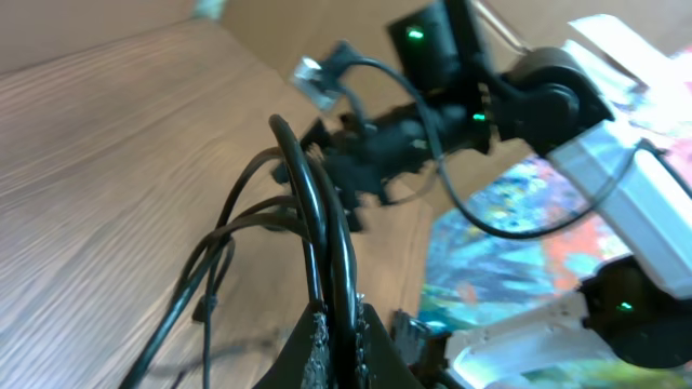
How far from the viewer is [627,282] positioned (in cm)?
34.8

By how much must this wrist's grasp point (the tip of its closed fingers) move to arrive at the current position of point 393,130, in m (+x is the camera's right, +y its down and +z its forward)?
(0.039, -0.088, 0.199)

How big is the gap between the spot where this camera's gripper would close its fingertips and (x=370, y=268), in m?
0.653

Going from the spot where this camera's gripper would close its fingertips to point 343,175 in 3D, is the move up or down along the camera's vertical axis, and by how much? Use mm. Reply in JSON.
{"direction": "up", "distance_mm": 49}

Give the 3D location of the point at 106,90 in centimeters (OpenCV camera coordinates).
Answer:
(-40.9, -17.8, 59.2)

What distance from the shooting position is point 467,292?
1213 mm

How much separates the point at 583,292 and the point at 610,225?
11.8cm

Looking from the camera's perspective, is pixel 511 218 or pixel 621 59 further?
pixel 511 218

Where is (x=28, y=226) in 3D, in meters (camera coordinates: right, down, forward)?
(-0.387, 0.038, 0.422)

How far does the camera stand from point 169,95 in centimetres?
66.7

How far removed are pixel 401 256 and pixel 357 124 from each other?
57.2cm

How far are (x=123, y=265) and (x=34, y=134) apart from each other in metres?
0.226

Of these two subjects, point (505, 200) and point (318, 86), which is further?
point (505, 200)

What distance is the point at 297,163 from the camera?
0.350ft

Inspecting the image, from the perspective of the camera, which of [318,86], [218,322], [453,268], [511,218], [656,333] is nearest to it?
[318,86]

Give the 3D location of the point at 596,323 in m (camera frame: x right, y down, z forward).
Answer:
(0.251, 0.129, 0.350)

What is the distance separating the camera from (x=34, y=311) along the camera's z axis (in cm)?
38.4

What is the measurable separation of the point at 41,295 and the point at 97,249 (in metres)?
0.077

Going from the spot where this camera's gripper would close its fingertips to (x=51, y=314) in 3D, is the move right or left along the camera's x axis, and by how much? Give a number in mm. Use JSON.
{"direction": "left", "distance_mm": 331}

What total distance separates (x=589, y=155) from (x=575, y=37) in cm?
57.4

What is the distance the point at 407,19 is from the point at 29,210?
494mm

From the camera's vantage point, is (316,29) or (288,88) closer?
(316,29)

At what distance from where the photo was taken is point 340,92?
28.0 cm

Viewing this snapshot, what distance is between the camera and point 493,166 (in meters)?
0.904

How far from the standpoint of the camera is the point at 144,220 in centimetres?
51.0

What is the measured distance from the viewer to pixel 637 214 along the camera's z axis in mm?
289

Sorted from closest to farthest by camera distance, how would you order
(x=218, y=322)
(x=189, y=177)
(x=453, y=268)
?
(x=218, y=322)
(x=189, y=177)
(x=453, y=268)
